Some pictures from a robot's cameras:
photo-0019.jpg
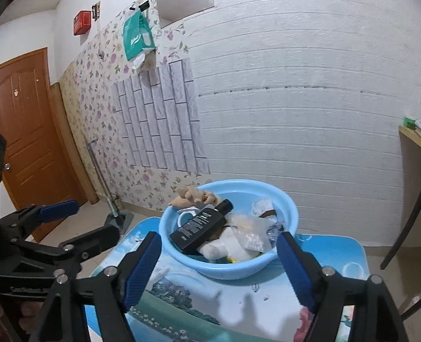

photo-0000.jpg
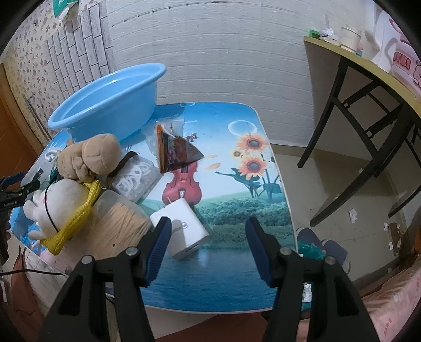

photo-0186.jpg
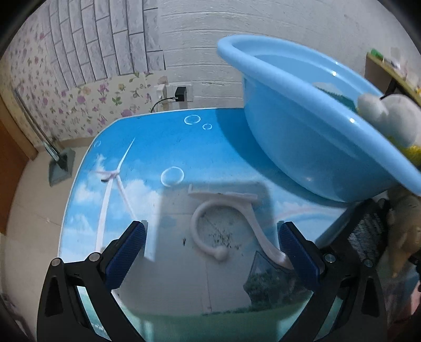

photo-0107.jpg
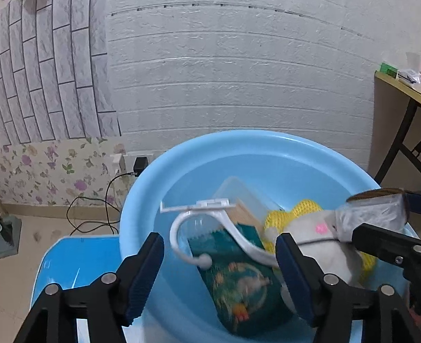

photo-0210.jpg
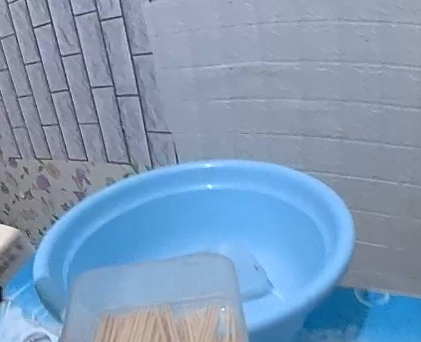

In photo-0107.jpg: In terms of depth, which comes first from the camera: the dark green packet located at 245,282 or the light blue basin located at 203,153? dark green packet
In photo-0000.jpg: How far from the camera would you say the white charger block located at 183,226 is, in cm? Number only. 13.0
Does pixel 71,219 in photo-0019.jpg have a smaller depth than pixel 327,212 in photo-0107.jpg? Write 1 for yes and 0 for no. 0
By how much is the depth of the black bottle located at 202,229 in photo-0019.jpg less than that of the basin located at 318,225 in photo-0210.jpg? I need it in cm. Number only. 4.9
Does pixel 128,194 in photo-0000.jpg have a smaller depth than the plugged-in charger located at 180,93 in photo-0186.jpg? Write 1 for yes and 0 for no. 1
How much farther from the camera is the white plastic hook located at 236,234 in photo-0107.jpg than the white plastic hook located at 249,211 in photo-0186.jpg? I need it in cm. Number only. 2.0
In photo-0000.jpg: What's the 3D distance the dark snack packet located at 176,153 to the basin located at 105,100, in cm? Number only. 12.0
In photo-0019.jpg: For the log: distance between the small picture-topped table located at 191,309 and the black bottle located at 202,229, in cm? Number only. 14.3
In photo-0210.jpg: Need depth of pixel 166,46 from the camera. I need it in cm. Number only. 81.3
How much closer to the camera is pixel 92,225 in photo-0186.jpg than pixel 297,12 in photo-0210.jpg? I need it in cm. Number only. 56.0
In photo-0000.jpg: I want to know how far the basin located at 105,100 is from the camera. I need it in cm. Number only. 15.7
